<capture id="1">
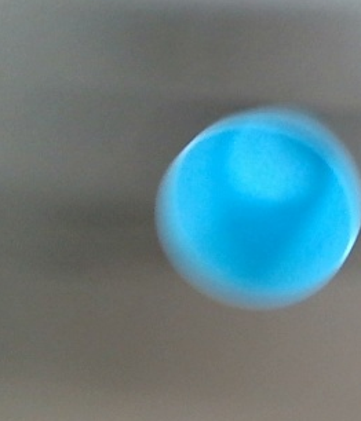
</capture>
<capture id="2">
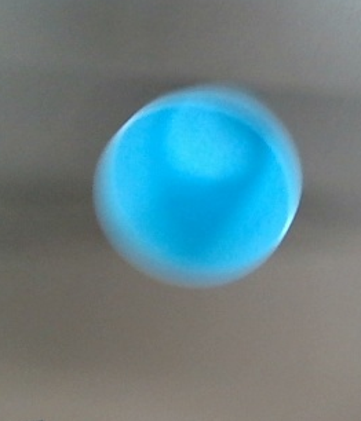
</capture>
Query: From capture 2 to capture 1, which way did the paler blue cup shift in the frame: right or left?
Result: Right.
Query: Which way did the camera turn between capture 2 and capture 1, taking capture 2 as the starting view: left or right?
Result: Left.
